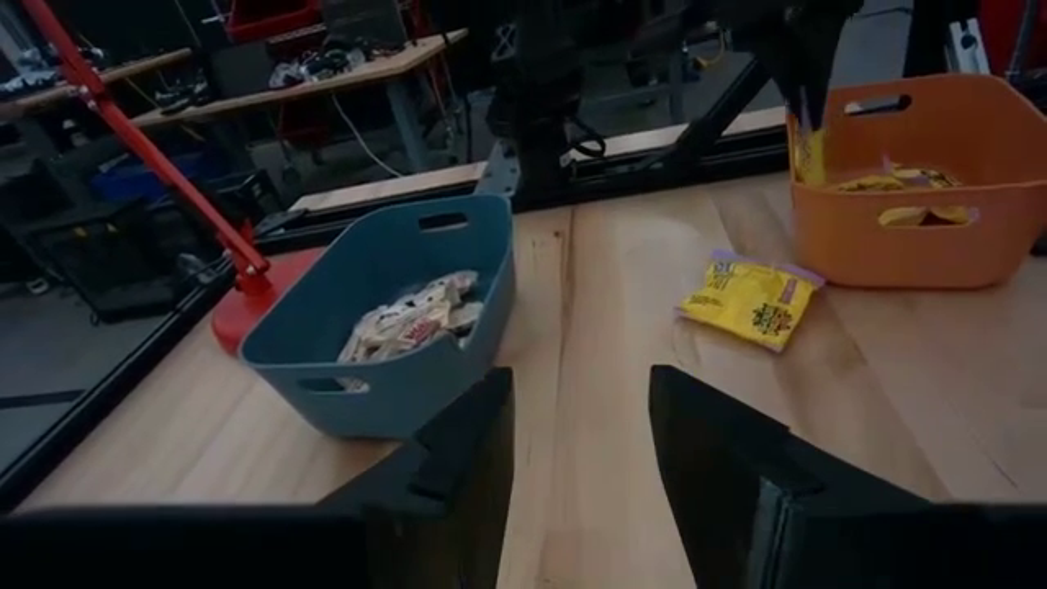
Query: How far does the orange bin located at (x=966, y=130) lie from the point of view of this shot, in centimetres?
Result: 40.6cm.
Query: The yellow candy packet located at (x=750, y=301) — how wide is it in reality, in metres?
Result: 0.069m.
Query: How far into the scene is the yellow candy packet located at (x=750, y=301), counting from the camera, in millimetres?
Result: 352mm.
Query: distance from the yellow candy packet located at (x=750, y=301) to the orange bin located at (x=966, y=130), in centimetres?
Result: 24.0cm.
